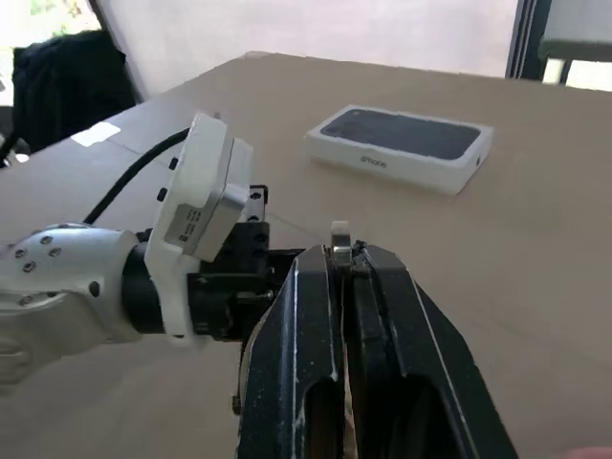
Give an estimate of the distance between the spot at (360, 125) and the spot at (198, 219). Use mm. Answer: 316
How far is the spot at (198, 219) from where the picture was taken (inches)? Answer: 6.1
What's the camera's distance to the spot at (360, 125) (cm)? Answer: 43.1
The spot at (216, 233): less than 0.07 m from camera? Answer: No.
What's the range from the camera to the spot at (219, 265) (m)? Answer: 0.182
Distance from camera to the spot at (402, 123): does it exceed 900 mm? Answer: No.
